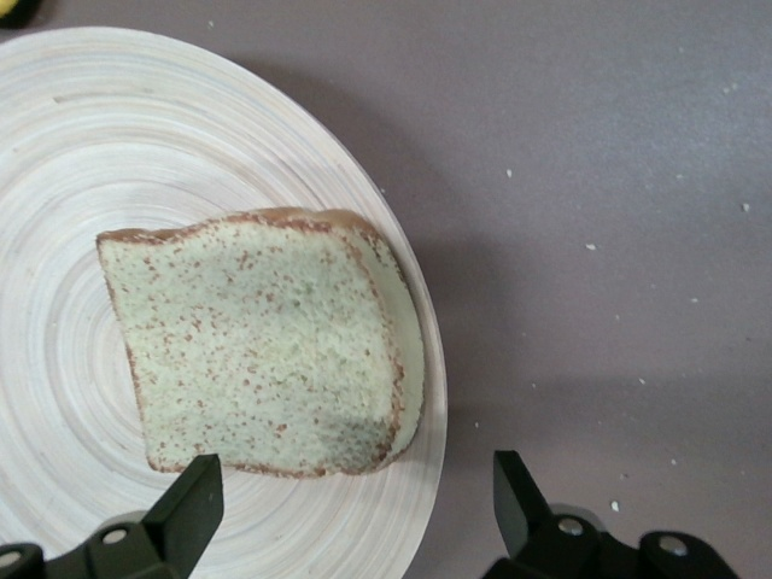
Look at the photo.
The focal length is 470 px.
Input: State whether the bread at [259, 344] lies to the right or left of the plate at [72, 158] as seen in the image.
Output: right
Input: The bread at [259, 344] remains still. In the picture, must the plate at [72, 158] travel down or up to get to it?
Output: down
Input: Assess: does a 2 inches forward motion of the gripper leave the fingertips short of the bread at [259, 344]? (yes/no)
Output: no
